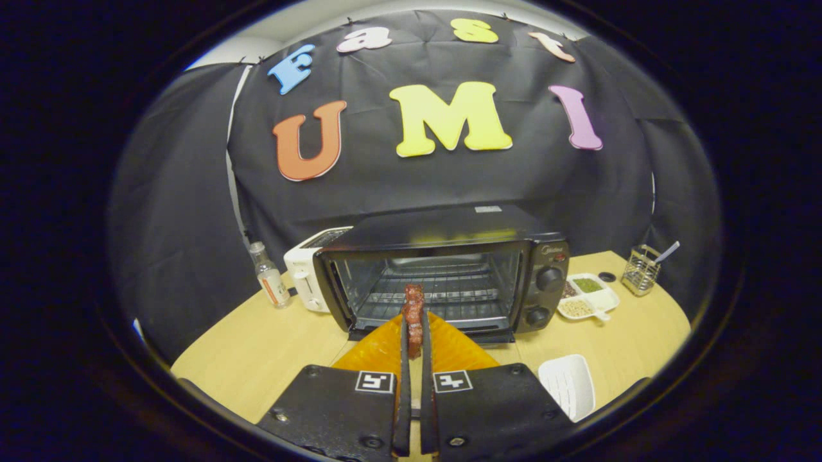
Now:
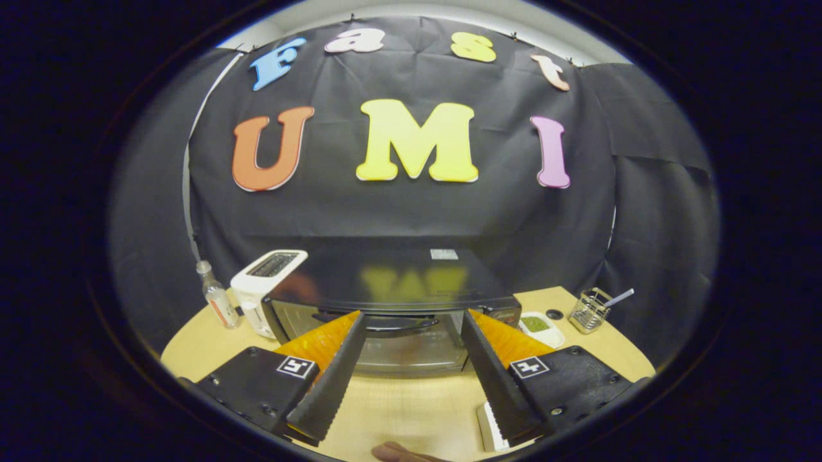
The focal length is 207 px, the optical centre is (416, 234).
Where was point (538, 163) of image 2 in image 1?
[567, 127]
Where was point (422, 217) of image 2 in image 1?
[467, 186]
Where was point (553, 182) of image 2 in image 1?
[586, 144]
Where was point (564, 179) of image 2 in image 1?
[596, 141]
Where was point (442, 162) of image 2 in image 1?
[476, 133]
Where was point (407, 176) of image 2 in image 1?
[445, 149]
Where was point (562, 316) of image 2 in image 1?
[615, 278]
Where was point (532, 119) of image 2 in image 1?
[550, 88]
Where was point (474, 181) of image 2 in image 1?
[510, 147]
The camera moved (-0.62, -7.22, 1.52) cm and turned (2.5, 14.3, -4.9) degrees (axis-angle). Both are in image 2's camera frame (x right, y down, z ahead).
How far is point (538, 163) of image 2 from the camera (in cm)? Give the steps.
Match in image 1: (567, 127)
Lens distortion: too large to triangulate
Depth by eye ≈ 56.2 cm
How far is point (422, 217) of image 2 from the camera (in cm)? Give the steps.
Match in image 1: (467, 186)
Lens distortion: too large to triangulate
Depth by eye ≈ 58.8 cm
